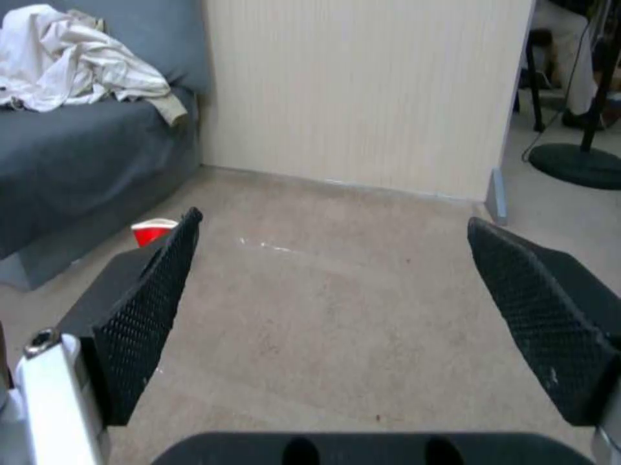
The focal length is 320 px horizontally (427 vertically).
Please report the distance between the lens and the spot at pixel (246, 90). 1.28 m
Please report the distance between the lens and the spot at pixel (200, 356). 0.66 m
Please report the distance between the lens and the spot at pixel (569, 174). 1.37 m
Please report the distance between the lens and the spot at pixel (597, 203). 1.24 m
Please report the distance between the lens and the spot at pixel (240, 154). 1.38 m
